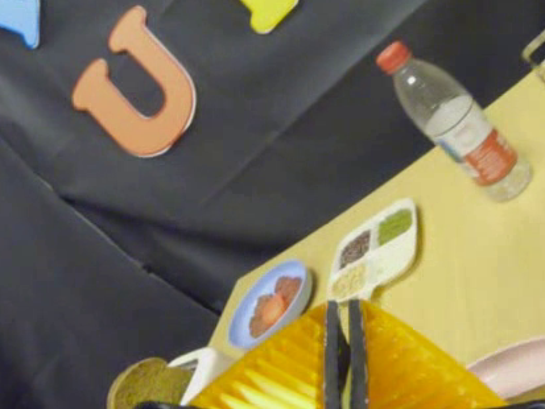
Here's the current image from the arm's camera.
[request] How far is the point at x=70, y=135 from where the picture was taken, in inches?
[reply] about 39.3 in
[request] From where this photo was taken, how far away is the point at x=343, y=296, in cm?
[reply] about 56.1 cm
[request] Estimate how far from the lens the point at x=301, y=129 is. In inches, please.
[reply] about 33.6 in
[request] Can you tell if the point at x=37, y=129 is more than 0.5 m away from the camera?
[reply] yes
